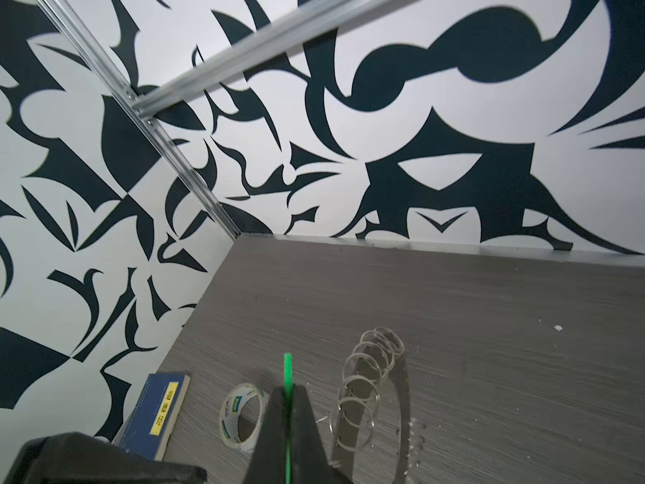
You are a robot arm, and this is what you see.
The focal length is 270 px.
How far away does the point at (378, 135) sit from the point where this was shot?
46.3 centimetres.
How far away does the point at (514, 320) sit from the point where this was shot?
43.6 centimetres.
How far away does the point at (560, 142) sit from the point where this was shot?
38.8 centimetres.
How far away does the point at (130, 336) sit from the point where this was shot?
61.1 centimetres.
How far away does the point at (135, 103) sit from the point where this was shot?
55.4 centimetres.
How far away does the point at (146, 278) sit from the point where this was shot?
63.8 centimetres.
